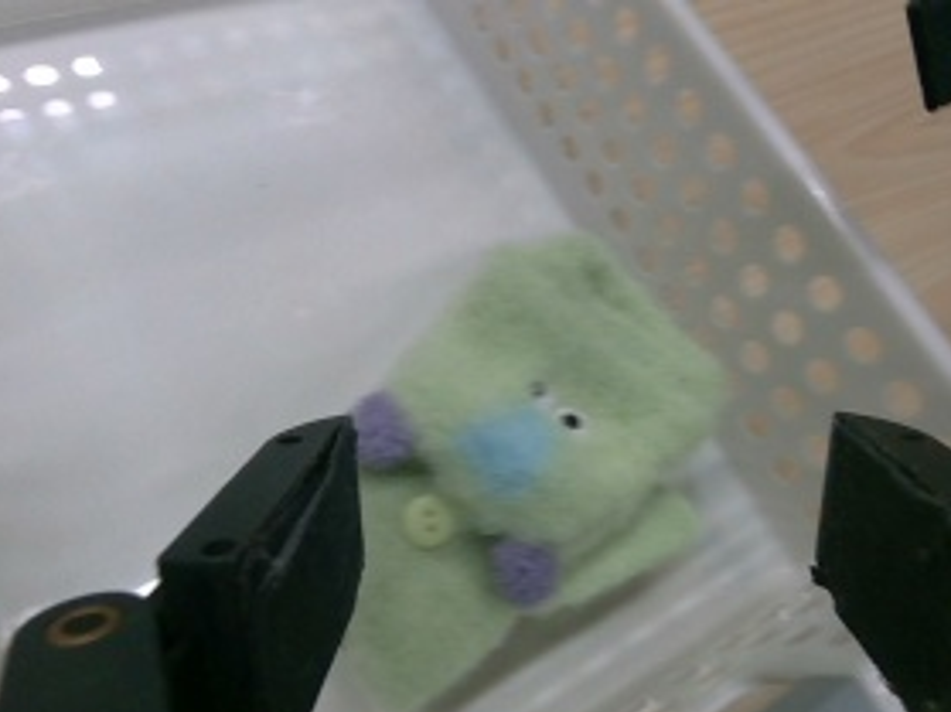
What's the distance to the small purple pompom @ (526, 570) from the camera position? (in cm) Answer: 15.6
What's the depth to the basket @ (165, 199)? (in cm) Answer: 22.0
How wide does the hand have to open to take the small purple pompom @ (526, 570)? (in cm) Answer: 1.3
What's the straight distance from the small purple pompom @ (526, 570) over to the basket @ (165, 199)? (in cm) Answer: 16.0
